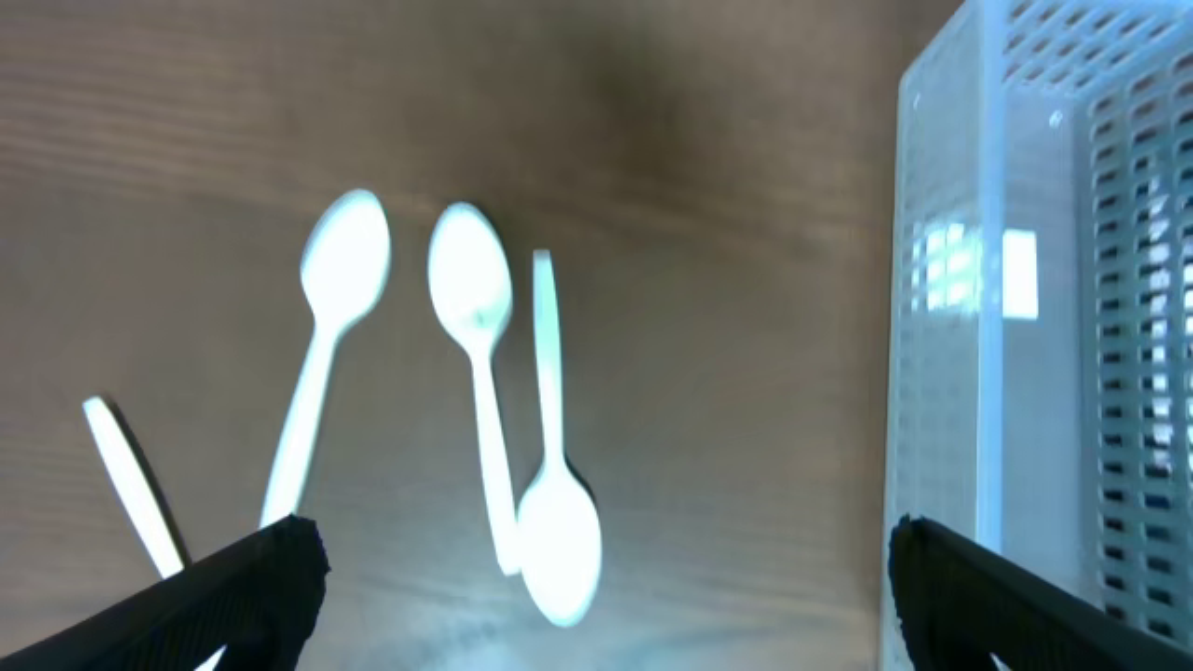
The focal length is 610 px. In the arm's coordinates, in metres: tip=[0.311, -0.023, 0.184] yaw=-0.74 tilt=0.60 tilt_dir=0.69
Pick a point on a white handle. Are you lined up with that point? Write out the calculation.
White handle: pixel (494, 463)
Going straight down, the gripper lands at: (559, 464)
Offset right in the image ≈ -0.031 m
Offset up in the image ≈ 0.000 m
Image right, in the arm's axes = (cos(yaw), sin(yaw)) = (cos(-0.74), sin(-0.74)) = (0.738, -0.674)
Image up, in the arm's axes = (-sin(yaw), cos(yaw)) = (0.674, 0.738)
Move = offset right × image right + offset up × image up = -0.031 × (0.738, -0.674) + 0.000 × (0.674, 0.738) = (-0.023, 0.021) m
Target = tip + move = (0.311, -0.023) + (-0.023, 0.021) = (0.288, -0.002) m
Length of the move = √((-0.023)² + 0.021²) = 0.031 m
Lined up (within 0.02 m)? 0.031 ≥ 0.02, so no
